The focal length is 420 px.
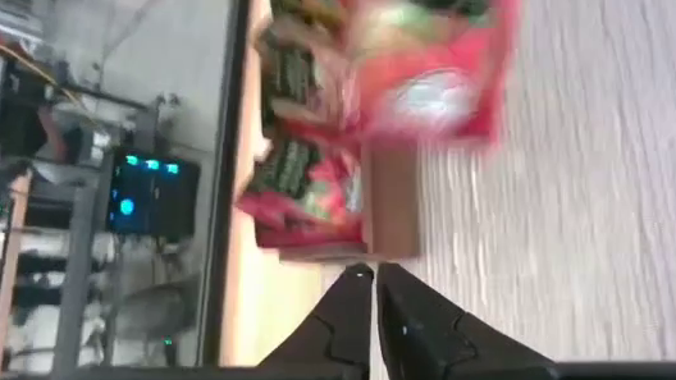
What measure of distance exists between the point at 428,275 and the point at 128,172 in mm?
2194

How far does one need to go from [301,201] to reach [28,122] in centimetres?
248.9

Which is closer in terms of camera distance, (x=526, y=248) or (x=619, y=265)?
(x=619, y=265)

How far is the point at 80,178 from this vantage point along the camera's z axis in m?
2.23

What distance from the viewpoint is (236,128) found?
1.562ft

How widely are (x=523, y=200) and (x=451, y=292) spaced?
69mm

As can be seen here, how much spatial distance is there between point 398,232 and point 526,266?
7.6 cm

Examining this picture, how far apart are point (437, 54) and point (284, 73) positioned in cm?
15.2

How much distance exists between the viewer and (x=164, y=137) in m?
2.85

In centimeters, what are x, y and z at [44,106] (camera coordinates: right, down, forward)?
(-158.7, -45.0, 219.6)

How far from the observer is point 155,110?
2959mm

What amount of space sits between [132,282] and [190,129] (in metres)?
0.98

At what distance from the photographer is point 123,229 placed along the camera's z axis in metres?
2.08

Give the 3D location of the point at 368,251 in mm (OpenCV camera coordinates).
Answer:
(17, 36, 242)

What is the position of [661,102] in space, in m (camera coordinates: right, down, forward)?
(0.150, -0.040, 0.196)

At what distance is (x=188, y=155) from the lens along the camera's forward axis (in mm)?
2511

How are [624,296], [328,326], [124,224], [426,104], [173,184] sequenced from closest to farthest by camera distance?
[328,326], [426,104], [624,296], [124,224], [173,184]

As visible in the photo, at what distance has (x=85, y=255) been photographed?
197.4 cm

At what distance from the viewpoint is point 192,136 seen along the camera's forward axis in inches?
99.97

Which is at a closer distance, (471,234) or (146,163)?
(471,234)

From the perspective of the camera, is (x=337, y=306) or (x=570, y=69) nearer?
(x=337, y=306)

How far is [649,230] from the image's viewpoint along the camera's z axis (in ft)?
0.62

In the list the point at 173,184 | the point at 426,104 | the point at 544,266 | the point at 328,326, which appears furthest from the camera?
the point at 173,184
